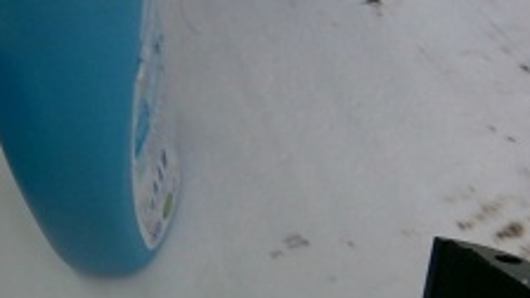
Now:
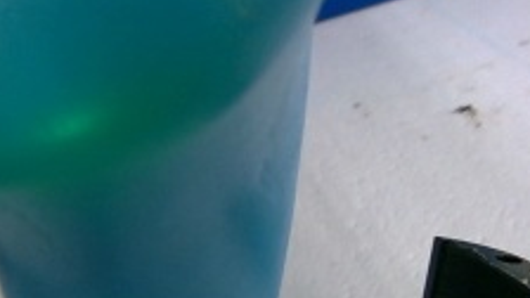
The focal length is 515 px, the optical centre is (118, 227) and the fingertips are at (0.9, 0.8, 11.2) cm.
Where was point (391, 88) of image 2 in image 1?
out of view
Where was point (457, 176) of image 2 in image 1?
[352, 55]
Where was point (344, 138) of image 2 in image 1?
[271, 23]
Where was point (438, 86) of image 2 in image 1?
out of view
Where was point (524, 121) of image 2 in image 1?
[416, 11]
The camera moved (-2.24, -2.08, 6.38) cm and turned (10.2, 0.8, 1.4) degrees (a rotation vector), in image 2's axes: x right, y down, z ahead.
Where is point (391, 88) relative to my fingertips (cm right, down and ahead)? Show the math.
In image 1: out of view, so can't triangulate
Estimated depth ≈ 22.9 cm
Right of the camera = (x - centre x) × depth / focal length = (391 - 118) × 22.9 / 515 = 12.1 cm
Down from the camera = (y - centre y) × depth / focal length = (88 - 227) × 22.9 / 515 = -6.2 cm
From the fingertips = (right, down, depth) - fingertips = (12.1, -6.2, 22.9) - (0.9, 0.8, 11.2) = (11.2, -7.0, 11.7) cm
Is that point where the fingertips would close? no
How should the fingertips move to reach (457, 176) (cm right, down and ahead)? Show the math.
In image 1: (352, 55)
Lens distortion: small
Without the rotation = (352, 55) rotated by (-10.2, -0.8, -1.4) degrees = (331, 148)
Shift in x = 331 - 457 = -126 px
Pixels from centre = 331 - 118 = 213 px
Depth = (focal length × move right - pixels from centre × move ahead) / shift = (515 × (-2.24) - 213 × 6.38) / (-126) = (-1153.6 - 1358.94) / (-126) = -2512.54 / (-126) = 19.9 cm
Right of the camera = (x - centre x) × depth / focal length = (457 - 118) × 19.9 / 515 = 13.1 cm
Down from the camera = (y - centre y) × depth / focal length = (176 - 227) × 19.9 / 515 = -2.0 cm
From the fingertips = (right, down, depth) - fingertips = (13.1, -2.0, 19.9) - (0.9, 0.8, 11.2) = (12.2, -2.8, 8.7) cm
Is that point where the fingertips would close? no
